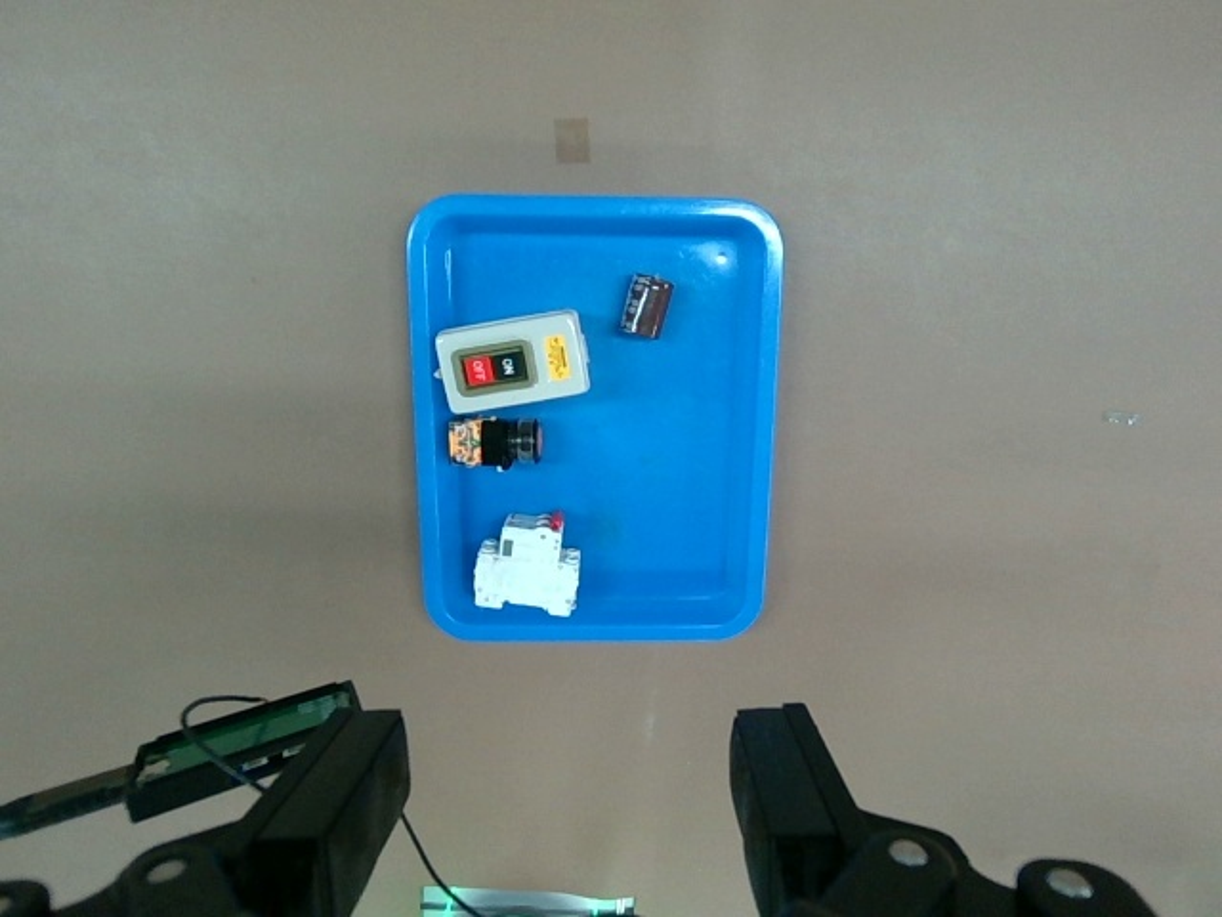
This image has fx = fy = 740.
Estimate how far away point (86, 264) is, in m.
0.534
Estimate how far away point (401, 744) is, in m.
0.168
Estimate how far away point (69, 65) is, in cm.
50.3
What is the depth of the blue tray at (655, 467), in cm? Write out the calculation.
Physical size ≈ 33.0 cm
Edge pixels: (594, 197), (594, 639)
Size in the image = 639 − 197 = 442 px
Distance from the camera = focal length × physical size ÷ size in the image = 740 × 33.0 ÷ 442 = 55.2 cm
